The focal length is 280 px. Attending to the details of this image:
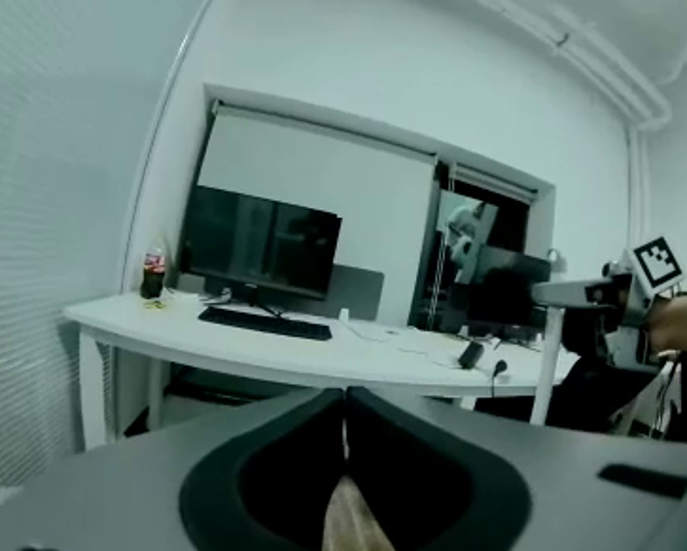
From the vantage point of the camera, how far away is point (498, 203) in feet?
5.657

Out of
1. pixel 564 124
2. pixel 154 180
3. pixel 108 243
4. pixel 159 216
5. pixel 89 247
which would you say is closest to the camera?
pixel 89 247

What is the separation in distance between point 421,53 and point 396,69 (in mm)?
214

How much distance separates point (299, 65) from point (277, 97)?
8.62 inches

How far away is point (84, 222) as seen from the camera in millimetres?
653

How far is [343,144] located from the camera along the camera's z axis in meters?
1.420

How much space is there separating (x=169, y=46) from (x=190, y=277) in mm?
997

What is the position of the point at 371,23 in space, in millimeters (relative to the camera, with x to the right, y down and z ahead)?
(161, -1414, 1265)

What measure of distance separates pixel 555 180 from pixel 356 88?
1391mm

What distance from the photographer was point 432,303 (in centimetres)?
159.8

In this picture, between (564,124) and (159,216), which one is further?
(564,124)

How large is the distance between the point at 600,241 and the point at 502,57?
147.8cm

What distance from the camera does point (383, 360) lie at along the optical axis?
840 mm

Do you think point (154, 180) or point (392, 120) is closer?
point (154, 180)

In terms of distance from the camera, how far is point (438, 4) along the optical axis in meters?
1.330

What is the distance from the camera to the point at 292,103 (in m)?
1.253

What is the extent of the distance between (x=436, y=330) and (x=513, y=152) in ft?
3.814

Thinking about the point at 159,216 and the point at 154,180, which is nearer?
the point at 154,180

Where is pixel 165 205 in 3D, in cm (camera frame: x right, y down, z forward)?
(-79.0, -30.4, 112.3)

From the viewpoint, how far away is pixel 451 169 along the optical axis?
62.12 inches

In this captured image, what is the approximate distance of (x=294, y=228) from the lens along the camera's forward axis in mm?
1104

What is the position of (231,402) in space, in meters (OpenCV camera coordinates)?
(-0.642, 0.739, 1.527)

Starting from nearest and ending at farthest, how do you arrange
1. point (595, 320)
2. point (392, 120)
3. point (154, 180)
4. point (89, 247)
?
point (595, 320) < point (89, 247) < point (154, 180) < point (392, 120)
